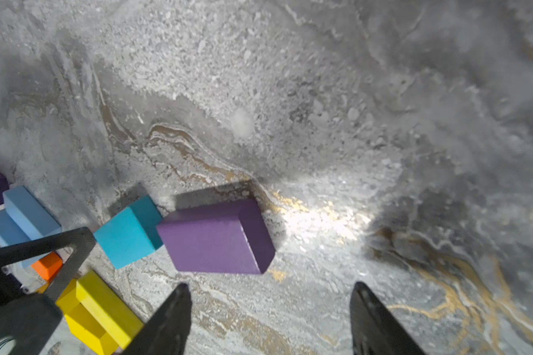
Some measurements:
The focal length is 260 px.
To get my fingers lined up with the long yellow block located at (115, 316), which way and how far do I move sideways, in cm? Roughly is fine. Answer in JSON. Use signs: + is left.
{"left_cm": 14}
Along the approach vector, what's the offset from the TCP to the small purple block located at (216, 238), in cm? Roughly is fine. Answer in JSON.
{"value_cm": 3}
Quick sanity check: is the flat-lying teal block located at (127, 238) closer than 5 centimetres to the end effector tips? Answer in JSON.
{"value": false}
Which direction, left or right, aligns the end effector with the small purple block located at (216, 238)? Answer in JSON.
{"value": "left"}
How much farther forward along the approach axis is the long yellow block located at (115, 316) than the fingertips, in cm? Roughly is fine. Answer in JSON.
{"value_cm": 8}
